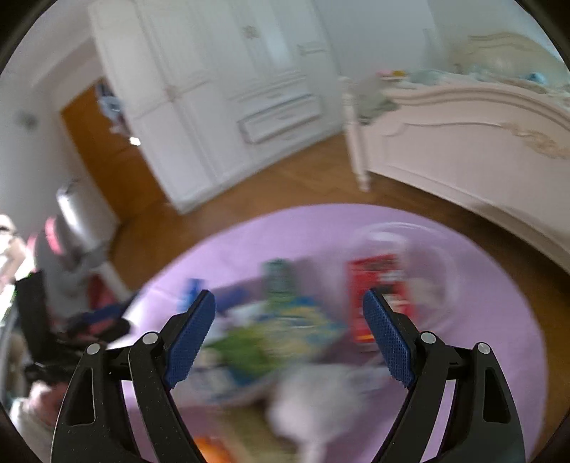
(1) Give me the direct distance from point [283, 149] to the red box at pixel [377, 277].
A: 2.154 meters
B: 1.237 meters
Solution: A
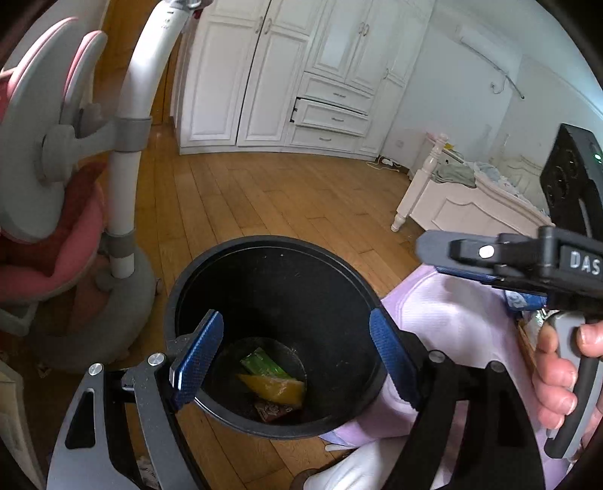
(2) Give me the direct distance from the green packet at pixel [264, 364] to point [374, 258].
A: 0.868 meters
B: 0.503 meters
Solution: A
